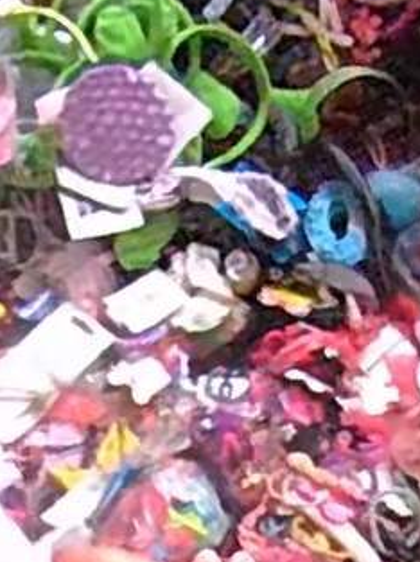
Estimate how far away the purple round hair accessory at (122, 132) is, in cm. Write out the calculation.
Edge pixels: (114, 63), (115, 186)
Real size ~ 10.6 cm
Size in pixels = sqrt((115 - 114)**2 + (186 - 63)**2) = 123 px
Focal length ~ 1090 px
Depth = focal length * real size / size in pixels = 1090 * 10.6 / 123 = 93.9 cm
